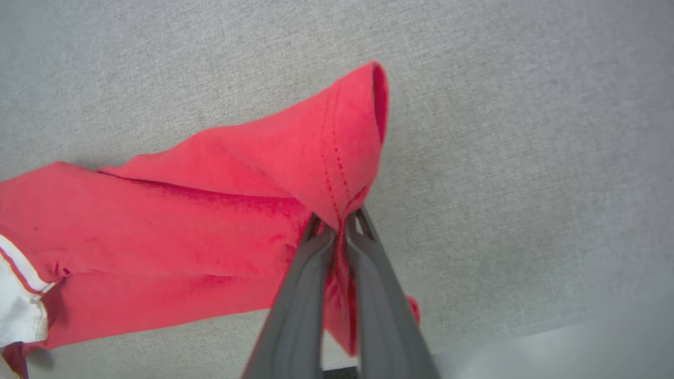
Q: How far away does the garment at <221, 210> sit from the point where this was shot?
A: About 17.2 cm from the camera.
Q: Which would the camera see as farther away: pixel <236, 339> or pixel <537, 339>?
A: I'd go with pixel <236, 339>.
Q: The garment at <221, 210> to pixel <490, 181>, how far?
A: Straight line: 17.6 cm.
